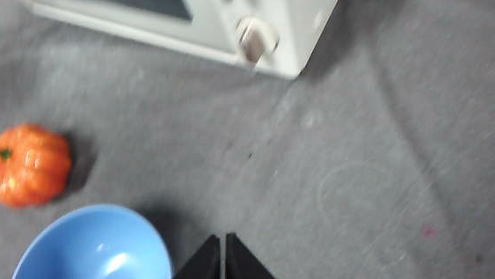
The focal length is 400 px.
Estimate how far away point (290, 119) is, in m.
0.371
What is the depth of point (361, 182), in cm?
32.9
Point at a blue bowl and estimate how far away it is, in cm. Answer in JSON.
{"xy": [97, 265], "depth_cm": 35.6}
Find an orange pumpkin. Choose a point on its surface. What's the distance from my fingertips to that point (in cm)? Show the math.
Where the fingertips would meet: pixel (223, 247), depth ≈ 12.3 cm
Orange pumpkin: pixel (25, 165), depth ≈ 36.8 cm
Forward = object depth - fingertip depth = 36.8 - 12.3 = 24.5 cm
Right of the fingertips ≈ -18.2 cm
Down from the fingertips ≈ -1.7 cm
Total distance = √(forward² + right² + down²) = √(24.5² + (-18.2)² + (-1.7)²) = 30.6 cm
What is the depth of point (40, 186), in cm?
36.9
